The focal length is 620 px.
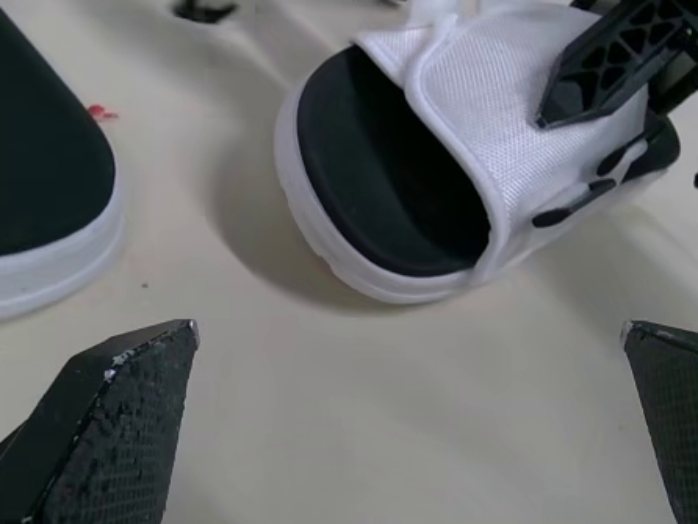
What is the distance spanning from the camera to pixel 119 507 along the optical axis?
7.0 centimetres

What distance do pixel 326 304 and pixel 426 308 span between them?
0.037 meters

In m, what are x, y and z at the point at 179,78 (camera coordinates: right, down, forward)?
(-0.067, -0.072, 0.246)

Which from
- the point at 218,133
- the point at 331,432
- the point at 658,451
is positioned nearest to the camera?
the point at 658,451

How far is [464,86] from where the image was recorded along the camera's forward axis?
19.3 centimetres

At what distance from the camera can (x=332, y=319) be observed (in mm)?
191

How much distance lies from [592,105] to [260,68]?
142 mm

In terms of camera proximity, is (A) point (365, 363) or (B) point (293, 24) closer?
(A) point (365, 363)

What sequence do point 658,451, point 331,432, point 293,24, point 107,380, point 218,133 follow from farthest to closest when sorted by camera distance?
point 293,24 > point 218,133 > point 331,432 > point 658,451 > point 107,380

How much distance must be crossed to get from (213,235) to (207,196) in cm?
1.9

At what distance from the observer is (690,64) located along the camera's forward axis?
8.30 inches

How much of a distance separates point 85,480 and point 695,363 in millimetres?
76

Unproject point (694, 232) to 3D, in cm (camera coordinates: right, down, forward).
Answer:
(19.8, -1.7, 35.0)

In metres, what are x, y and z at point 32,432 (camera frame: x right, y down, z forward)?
(-0.033, 0.018, 0.063)

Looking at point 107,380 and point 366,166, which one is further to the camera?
point 366,166

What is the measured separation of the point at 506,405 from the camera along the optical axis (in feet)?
0.645

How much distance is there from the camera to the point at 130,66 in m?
0.240

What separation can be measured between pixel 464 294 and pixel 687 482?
14.1 centimetres

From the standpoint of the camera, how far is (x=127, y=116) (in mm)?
219

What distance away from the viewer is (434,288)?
0.621 feet

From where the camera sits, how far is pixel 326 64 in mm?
195

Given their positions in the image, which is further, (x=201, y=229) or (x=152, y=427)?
(x=201, y=229)

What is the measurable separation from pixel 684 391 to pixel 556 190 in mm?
122
